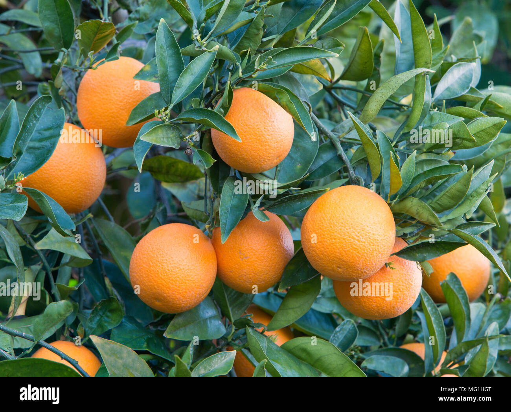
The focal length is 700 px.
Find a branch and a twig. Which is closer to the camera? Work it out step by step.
Branch: at (339, 150), depth: about 60.1 cm
Twig: at (367, 94), depth: about 67.0 cm
Depths: 60.1 < 67.0
Closer to the camera: branch
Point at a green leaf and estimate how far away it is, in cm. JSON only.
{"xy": [167, 60], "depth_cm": 56.2}
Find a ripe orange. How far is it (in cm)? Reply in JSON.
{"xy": [348, 233], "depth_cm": 54.4}
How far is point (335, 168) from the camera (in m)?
0.61
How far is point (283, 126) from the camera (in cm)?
56.0
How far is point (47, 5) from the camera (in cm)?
62.7
